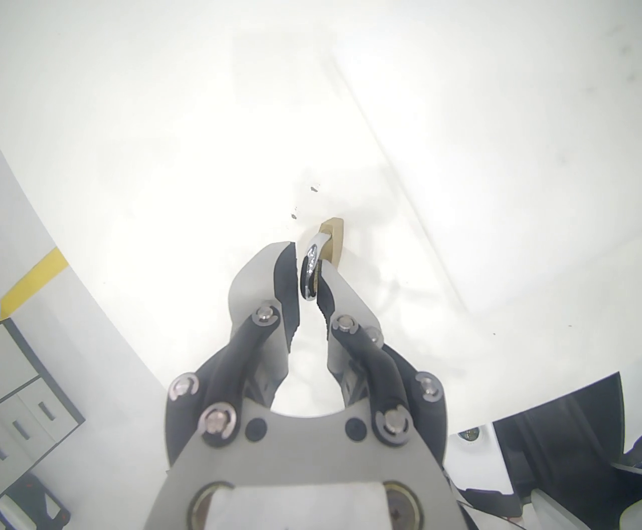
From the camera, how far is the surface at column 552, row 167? about 140 mm
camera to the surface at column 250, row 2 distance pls about 134 mm
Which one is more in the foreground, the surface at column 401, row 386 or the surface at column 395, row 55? the surface at column 401, row 386
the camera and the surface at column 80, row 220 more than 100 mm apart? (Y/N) Y
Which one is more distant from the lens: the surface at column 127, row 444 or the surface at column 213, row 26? the surface at column 127, row 444
